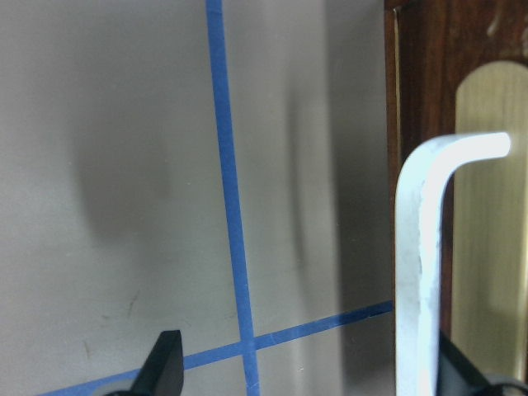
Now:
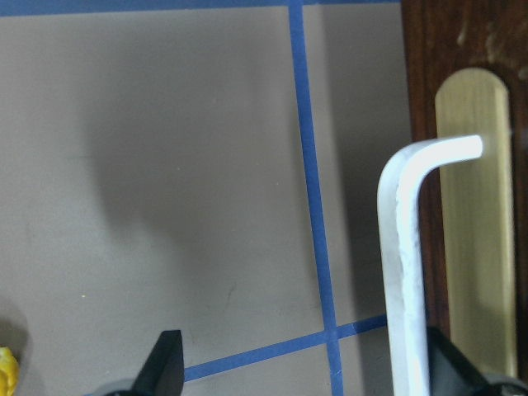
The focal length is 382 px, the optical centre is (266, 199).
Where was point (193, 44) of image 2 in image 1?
[89, 21]
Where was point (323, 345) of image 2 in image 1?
[239, 357]
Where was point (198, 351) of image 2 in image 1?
[94, 366]
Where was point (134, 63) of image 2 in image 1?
[14, 38]
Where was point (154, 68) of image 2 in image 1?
[40, 45]
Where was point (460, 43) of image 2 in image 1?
moved
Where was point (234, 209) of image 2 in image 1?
[138, 211]
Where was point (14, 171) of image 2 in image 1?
out of view
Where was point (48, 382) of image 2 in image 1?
out of view
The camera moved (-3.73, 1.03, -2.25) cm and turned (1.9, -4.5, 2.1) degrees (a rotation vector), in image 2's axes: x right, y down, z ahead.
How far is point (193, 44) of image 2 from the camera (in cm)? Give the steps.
Same point in image 1: (89, 21)
Lens distortion: small
Corrected for the turn = (89, 21) rotated by (-1.9, 4.5, -2.1) degrees = (121, 47)
Disparity in x = 121 − 193 = -72 px
Pixels from centre = 121 − 266 = -145 px
Depth = (focal length × move right − pixels from centre × move ahead) / disparity = (382 × (-3.73) − (-145) × (-2.25)) / (-72) = (-1424.86 − 326.25) / (-72) = -1751.11 / (-72) = 24.3 cm
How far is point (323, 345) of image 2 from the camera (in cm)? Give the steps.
Same point in image 1: (239, 357)
Lens distortion: small
Corrected for the turn = (239, 357) rotated by (-1.9, 4.5, -2.1) degrees = (275, 372)
Disparity in x = 275 − 323 = -48 px
Pixels from centre = 275 − 266 = 9 px
Depth = (focal length × move right − pixels from centre × move ahead) / disparity = (382 × (-3.73) − 9 × (-2.25)) / (-48) = (-1424.86 − (-20.25)) / (-48) = -1404.61 / (-48) = 29.3 cm
